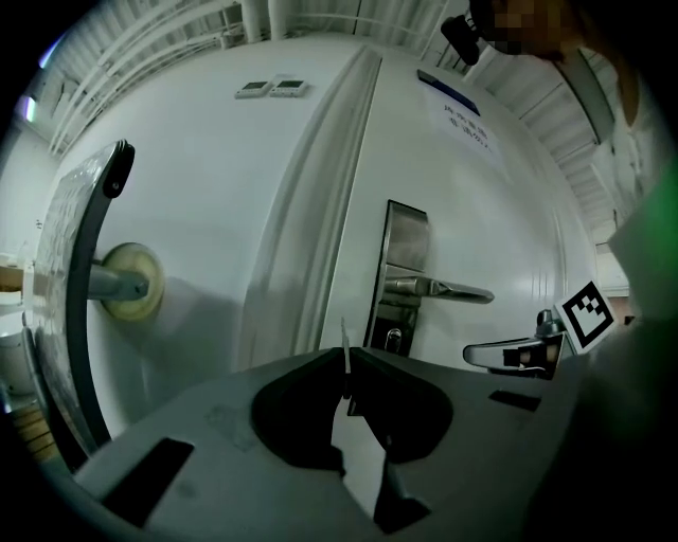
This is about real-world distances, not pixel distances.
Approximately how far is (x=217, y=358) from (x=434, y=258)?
37.4 cm

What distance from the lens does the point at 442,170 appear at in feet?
0.837

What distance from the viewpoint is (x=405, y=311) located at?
0.661 feet

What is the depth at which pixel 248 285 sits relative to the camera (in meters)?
0.208

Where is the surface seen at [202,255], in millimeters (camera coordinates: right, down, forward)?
(-222, -22, 210)

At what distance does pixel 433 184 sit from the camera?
0.810 ft

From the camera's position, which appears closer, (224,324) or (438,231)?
(224,324)

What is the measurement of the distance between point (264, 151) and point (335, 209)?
187mm

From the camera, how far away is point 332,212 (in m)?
0.223

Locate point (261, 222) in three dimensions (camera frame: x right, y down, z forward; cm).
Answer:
(-12.1, -7.1, 22.3)

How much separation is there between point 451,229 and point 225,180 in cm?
40.9

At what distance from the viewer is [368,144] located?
238 millimetres

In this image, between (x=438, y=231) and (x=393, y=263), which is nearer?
(x=393, y=263)

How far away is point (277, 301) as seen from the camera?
7.82 inches

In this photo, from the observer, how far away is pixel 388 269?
20.5 centimetres

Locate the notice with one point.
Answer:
[458, 111]

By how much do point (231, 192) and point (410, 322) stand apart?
0.348 m
